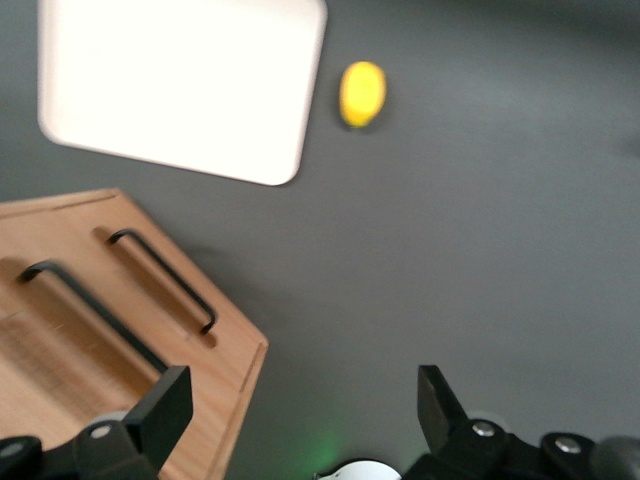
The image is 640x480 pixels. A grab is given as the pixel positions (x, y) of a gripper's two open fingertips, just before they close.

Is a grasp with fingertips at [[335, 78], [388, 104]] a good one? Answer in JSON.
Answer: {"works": true}

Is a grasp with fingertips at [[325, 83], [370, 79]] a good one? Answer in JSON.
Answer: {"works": false, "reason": "finger_hits_object"}

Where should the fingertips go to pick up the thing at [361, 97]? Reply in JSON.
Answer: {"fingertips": [[335, 96], [385, 97]]}

